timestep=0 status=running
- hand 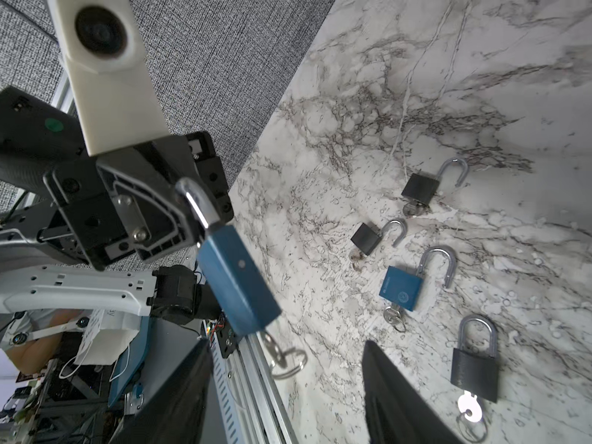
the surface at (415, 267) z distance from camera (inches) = 11
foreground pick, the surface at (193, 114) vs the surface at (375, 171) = surface at (375, 171)
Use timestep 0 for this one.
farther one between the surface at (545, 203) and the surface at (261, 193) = surface at (261, 193)
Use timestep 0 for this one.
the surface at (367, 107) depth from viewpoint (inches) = 16
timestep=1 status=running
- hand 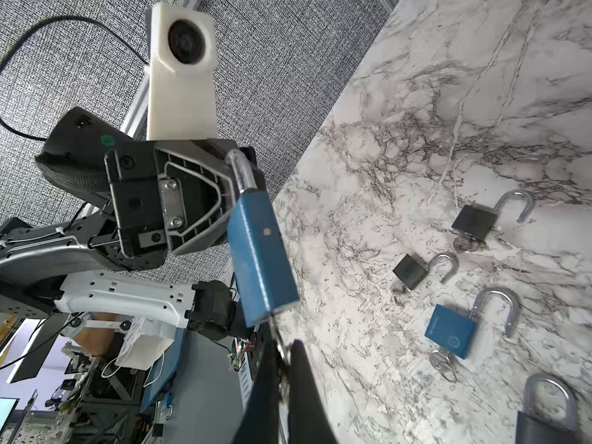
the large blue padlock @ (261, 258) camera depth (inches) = 3
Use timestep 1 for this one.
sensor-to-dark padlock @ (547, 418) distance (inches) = 8
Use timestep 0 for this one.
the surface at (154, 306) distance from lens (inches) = 16
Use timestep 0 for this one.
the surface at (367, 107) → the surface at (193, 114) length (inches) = 18
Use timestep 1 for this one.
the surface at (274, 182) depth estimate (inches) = 30
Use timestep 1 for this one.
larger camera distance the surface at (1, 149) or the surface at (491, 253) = surface at (1, 149)
